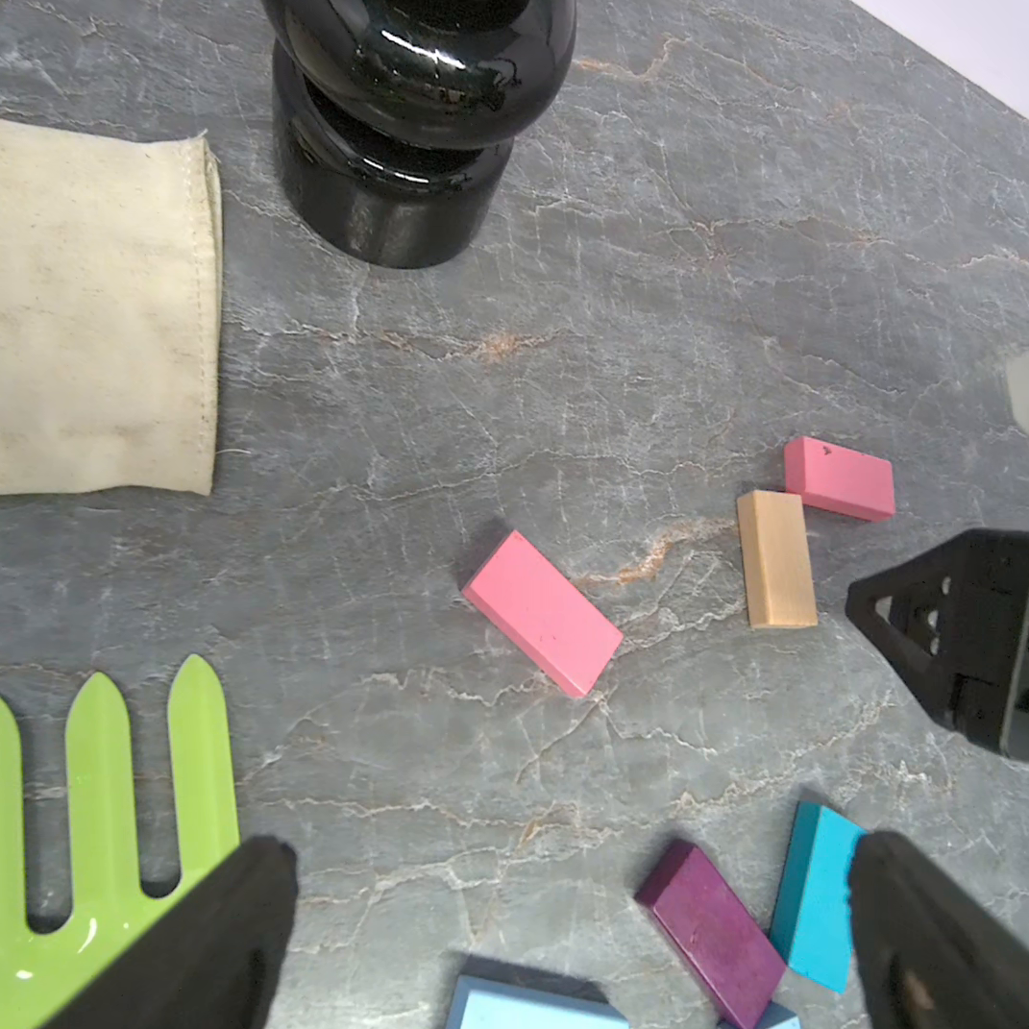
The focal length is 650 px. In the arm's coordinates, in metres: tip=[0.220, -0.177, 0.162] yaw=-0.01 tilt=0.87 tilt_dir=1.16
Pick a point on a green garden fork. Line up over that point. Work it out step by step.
Green garden fork: pixel (16, 973)
Where the gripper would land: (376, 785)
Gap right in the image ≈ -0.092 m
Gap up in the image ≈ -0.041 m
Image right, in the arm's axes = (cos(yaw), sin(yaw)) = (cos(-0.01), sin(-0.01)) = (1.000, -0.010)
Image up, in the arm's axes = (-sin(yaw), cos(yaw)) = (0.010, 1.000)
Move = gap right × image right + gap up × image up = -0.092 × (1.000, -0.010) + (-0.041) × (0.010, 1.000) = (-0.092, -0.040) m
New position = tip + move = (0.220, -0.177) + (-0.092, -0.040) = (0.128, -0.217) m
Distance to move = √((-0.092)² + (-0.040)²) = 0.100 m
Lined up before the move (within 0.02 m)? 0.100 ≥ 0.02, so no
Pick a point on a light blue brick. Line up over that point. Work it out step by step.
Light blue brick: pixel (811, 929)
Where the gripper would land: (376, 785)
Gap right in the image ≈ 0.175 m
Gap up in the image ≈ -0.056 m
Image right, in the arm's axes = (cos(yaw), sin(yaw)) = (cos(-0.01), sin(-0.01)) = (1.000, -0.010)
Image up, in the arm's axes = (-sin(yaw), cos(yaw)) = (0.010, 1.000)
Move = gap right × image right + gap up × image up = 0.175 × (1.000, -0.010) + (-0.056) × (0.010, 1.000) = (0.174, -0.058) m
New position = tip + move = (0.220, -0.177) + (0.174, -0.058) = (0.394, -0.235) m
Distance to move = √(0.174² + (-0.058)²) = 0.183 m
Lined up before the move (within 0.02 m)? 0.183 ≥ 0.02, so no
